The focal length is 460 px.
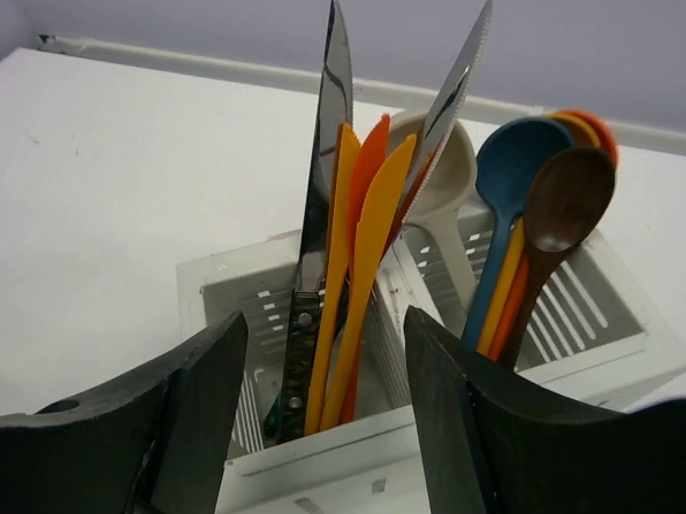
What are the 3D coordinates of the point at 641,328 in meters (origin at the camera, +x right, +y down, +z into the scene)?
(0.117, 0.028, 0.177)

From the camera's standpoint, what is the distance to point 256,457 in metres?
0.158

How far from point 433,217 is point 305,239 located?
0.057m

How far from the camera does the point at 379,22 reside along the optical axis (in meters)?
0.440

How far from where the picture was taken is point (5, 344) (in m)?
0.330

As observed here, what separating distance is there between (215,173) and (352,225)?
0.880 ft

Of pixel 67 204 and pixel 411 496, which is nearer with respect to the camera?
pixel 411 496

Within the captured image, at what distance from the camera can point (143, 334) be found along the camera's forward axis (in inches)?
12.95

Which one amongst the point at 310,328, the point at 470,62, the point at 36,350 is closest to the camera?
the point at 470,62

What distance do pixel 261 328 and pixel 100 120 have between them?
355 millimetres

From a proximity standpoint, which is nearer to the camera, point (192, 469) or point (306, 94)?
point (192, 469)

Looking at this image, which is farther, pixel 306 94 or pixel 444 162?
pixel 306 94

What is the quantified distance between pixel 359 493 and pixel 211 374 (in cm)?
13.2

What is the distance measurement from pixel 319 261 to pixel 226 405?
94 mm

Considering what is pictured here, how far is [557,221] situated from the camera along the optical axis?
193mm

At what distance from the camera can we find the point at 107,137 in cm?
44.9

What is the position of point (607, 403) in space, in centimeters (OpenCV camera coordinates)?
(10.6, 5.9, 18.1)

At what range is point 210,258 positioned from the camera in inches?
8.15

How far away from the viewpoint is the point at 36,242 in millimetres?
381

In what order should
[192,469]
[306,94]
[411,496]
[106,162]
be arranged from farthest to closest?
[306,94] > [106,162] > [411,496] > [192,469]

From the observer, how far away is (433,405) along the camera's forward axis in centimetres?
10.4

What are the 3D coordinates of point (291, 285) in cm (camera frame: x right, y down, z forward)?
(-2.4, 1.4, 21.5)

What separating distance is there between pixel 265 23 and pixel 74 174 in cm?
24.6
